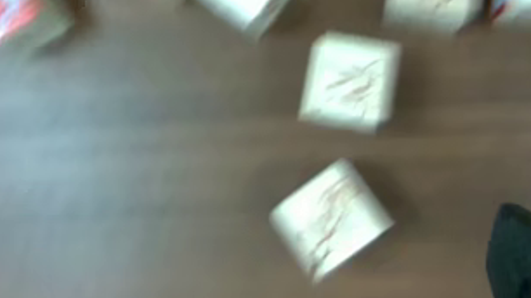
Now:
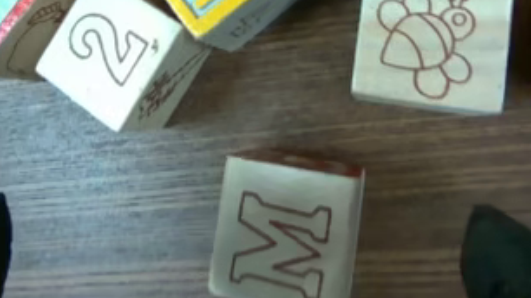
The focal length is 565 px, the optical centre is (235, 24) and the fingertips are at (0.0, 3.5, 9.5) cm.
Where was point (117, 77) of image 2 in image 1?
out of view
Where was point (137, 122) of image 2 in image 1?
[260, 20]
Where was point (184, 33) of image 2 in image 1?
out of view
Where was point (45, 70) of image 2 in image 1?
out of view
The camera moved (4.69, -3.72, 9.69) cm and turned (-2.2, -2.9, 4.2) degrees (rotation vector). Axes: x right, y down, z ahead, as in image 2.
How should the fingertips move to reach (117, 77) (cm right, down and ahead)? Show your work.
In image 1: out of view, so can't triangulate
Depth by eye ≈ 13.8 cm
Right of the camera = (x − centre x) × depth / focal length = (117 − 235) × 13.8 / 565 = -2.9 cm
Down from the camera = (y − centre y) × depth / focal length = (77 − 24) × 13.8 / 565 = 1.3 cm
From the fingertips = (right, down, depth) − fingertips = (-2.9, 1.3, 13.8) − (0.0, 3.5, 9.5) = (-2.9, -2.2, 4.3) cm
Between the fingers? no
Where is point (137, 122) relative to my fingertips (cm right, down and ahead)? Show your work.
In image 1: (260, 20)
Lens distortion: small
Corrected for the turn = (260, 20) rotated by (2.2, 2.9, -4.2) degrees = (288, -5)
Parallax in x = 288 − 137 = 151 px
Pixels from centre = 288 − 235 = 53 px
Depth = (focal length × move right − pixels from centre × move ahead) / parallax = (565 × 4.69 − 53 × 9.69) / 151 = (2649.85 − 513.57) / 151 = 2136.28 / 151 = 14.1 cm
Right of the camera = (x − centre x) × depth / focal length = (137 − 235) × 14.1 / 565 = -2.4 cm
Down from the camera = (y − centre y) × depth / focal length = (122 − 24) × 14.1 / 565 = 2.4 cm
From the fingertips = (right, down, depth) − fingertips = (-2.4, 2.4, 14.1) − (0.0, 3.5, 9.5) = (-2.4, -1.1, 4.6) cm
Between the fingers? no
